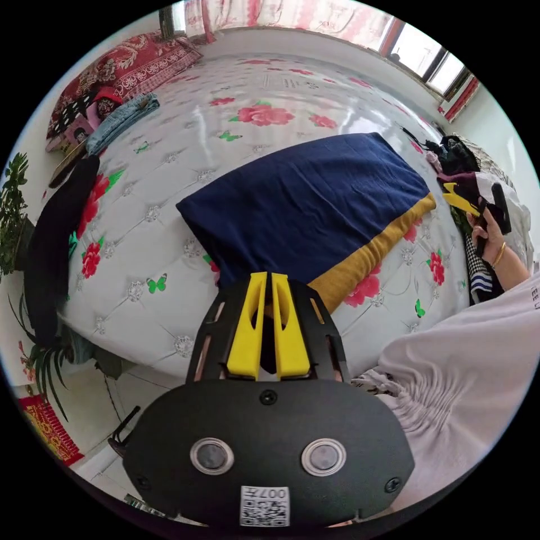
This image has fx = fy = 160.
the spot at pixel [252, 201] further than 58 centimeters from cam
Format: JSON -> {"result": false}
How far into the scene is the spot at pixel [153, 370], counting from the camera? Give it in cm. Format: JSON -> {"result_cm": 19.6}
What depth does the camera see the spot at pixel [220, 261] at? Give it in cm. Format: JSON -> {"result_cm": 22.7}
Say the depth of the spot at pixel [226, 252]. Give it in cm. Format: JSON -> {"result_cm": 22.8}
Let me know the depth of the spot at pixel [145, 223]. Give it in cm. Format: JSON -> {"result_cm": 23.7}
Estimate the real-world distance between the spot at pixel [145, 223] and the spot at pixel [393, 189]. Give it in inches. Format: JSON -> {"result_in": 21.4}
